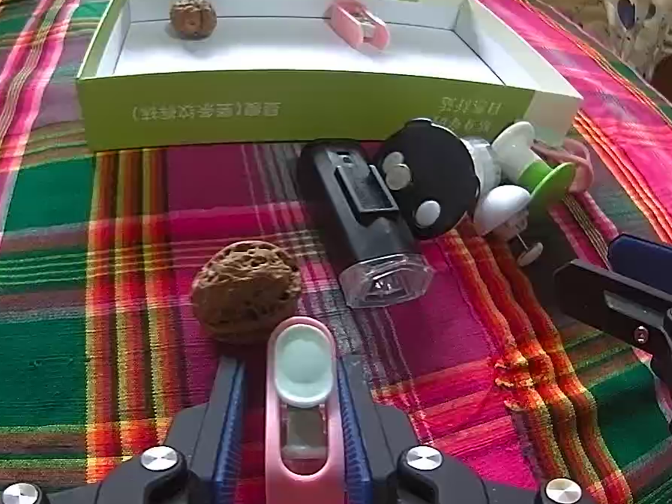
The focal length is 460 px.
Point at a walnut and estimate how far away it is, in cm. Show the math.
Position in the image: (244, 289)
Edges: (205, 328), (288, 253)
Size in pixels = √((288 - 205)² + (328 - 253)²) = 112 px
Actual size ≈ 3.1 cm
Depth = focal length × actual size / size in pixels = 460 × 3.1 / 112 = 12.7 cm
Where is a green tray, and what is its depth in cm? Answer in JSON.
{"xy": [312, 111], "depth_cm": 18.5}
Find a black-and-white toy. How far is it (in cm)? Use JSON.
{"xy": [428, 178], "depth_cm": 16.3}
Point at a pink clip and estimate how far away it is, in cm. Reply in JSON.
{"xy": [358, 25], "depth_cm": 25.5}
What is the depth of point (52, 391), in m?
0.119
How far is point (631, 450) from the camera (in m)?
0.117
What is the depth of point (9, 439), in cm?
10.8
